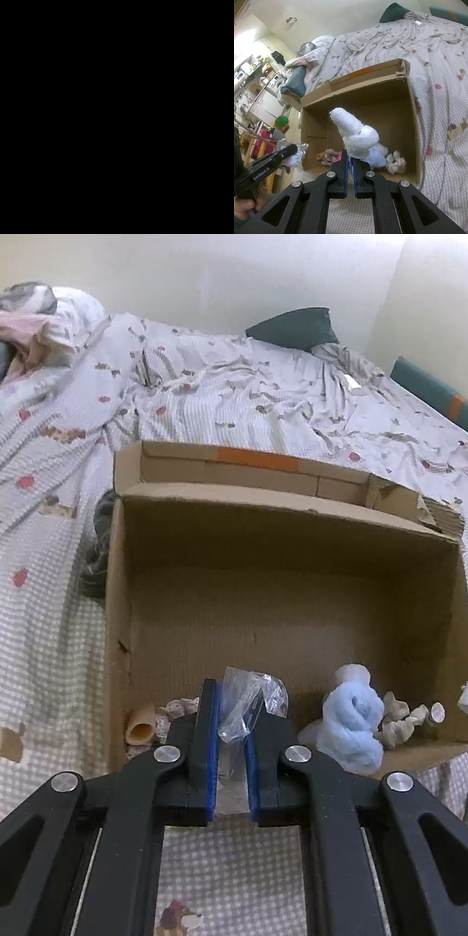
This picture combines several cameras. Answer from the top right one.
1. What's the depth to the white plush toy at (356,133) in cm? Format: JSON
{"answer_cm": 9.5}
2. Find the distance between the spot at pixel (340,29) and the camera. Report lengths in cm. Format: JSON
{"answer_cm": 120.4}
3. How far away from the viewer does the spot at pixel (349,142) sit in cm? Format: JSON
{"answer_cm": 9.7}
